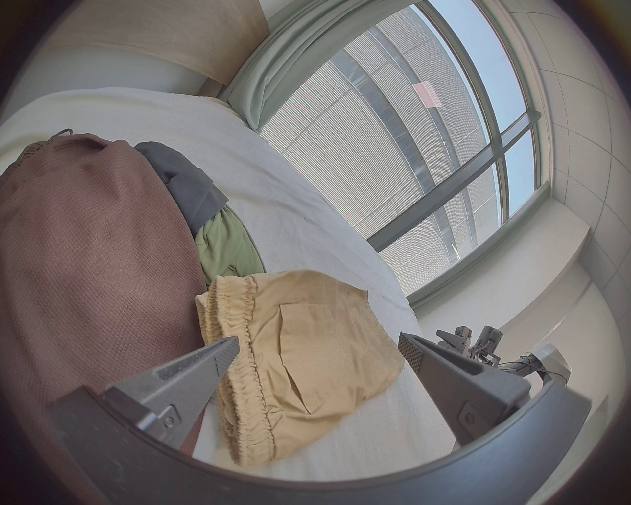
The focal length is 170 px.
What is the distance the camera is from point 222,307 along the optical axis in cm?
10.9

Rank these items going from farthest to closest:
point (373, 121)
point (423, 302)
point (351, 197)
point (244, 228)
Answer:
point (423, 302)
point (351, 197)
point (373, 121)
point (244, 228)

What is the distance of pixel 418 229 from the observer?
55.46 inches

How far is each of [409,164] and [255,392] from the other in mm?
1500

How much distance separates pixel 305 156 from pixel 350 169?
326 millimetres

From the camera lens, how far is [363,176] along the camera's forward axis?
115.3cm

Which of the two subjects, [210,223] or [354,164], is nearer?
[210,223]

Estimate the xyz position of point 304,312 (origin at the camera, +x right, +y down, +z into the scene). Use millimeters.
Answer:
(-15, 78, 217)

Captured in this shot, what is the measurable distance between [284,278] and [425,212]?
1.474 m

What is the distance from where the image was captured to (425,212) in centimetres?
123.8

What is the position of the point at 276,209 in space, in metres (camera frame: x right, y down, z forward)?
(-0.099, -0.110, 0.414)

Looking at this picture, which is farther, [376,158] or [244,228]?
[376,158]

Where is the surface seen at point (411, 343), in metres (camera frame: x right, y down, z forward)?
(0.052, 0.049, 0.078)

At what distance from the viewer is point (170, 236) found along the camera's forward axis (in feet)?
0.414

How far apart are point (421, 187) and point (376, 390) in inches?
58.47

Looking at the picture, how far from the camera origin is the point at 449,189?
1.115 m

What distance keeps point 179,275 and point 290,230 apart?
11.93 inches

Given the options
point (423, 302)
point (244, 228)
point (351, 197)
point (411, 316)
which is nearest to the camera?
point (244, 228)

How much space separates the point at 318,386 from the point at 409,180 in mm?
1465

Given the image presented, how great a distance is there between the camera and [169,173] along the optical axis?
14.5 centimetres

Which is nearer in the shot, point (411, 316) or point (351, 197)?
point (411, 316)

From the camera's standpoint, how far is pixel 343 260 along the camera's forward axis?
0.593 m

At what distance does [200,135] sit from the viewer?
0.317 m
